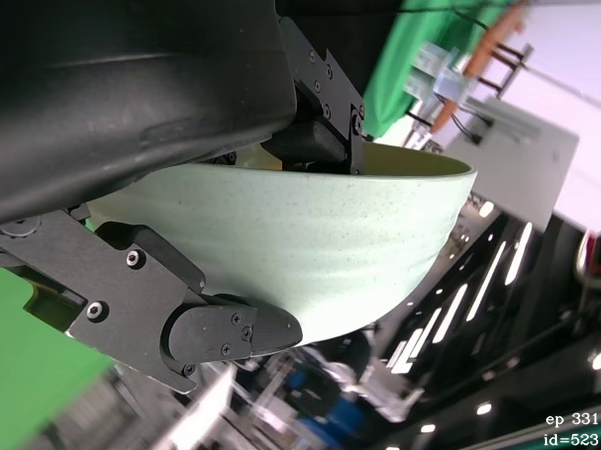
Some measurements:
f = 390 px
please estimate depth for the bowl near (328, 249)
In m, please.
0.12m

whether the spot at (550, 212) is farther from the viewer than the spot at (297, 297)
yes

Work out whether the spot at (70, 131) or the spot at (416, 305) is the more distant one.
the spot at (416, 305)

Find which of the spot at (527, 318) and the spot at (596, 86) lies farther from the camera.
the spot at (527, 318)

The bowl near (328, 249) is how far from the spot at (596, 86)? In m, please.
1.89m

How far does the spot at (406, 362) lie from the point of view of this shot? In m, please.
5.26m

